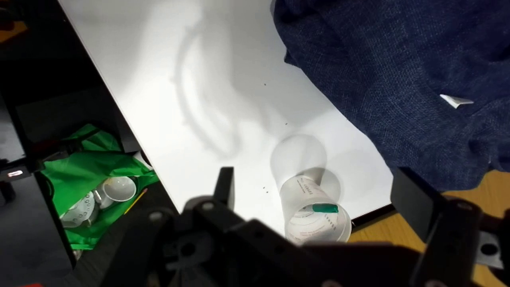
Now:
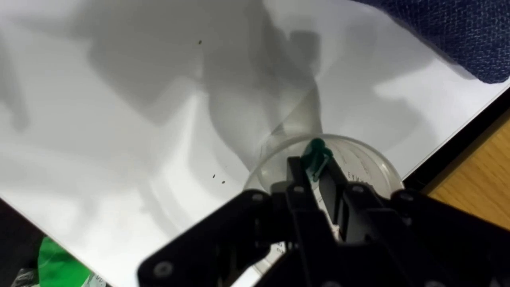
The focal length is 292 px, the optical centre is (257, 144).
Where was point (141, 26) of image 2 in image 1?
[257, 106]
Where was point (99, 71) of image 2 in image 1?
[228, 119]
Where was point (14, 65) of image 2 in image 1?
[188, 102]
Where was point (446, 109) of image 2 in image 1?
[379, 192]
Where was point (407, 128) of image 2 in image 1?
[359, 195]
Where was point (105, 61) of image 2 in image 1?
[233, 116]
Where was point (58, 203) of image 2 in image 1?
[178, 175]
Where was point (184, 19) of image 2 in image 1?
[279, 110]
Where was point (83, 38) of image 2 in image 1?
[227, 101]
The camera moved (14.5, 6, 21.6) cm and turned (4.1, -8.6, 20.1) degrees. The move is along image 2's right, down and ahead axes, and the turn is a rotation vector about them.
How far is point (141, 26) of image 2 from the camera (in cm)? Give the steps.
In image 1: (257, 106)
Lens distortion: small
Without the rotation = (257, 106) rotated by (-4.1, 8.6, -20.1) degrees = (291, 121)
Shift in x = 291 - 141 = 150 px
Pixels from centre = 291 - 257 = 34 px
Depth = (focal length × move right - pixels from centre × move ahead) / shift = (292 × 14.5 - 34 × 21.6) / 150 = (4234 - 734.4) / 150 = 3499.6 / 150 = 23.3 cm
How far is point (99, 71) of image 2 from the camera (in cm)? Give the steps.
In image 1: (228, 119)
Lens distortion: small
Without the rotation = (228, 119) rotated by (-4.1, 8.6, -20.1) degrees = (268, 143)
Shift in x = 268 - 99 = 169 px
Pixels from centre = 268 - 257 = 11 px
Depth = (focal length × move right - pixels from centre × move ahead) / shift = (292 × 14.5 - 11 × 21.6) / 169 = (4234 - 237.6) / 169 = 3996.4 / 169 = 23.6 cm
